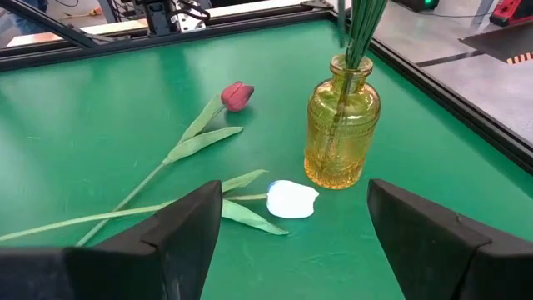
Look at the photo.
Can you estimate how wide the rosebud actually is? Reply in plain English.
About 0.036 metres across.
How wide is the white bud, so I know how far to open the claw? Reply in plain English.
That'd be about 0.046 metres.
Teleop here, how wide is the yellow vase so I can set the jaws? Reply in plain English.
The yellow vase: about 0.058 metres.
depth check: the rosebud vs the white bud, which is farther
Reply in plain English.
I'd go with the rosebud.
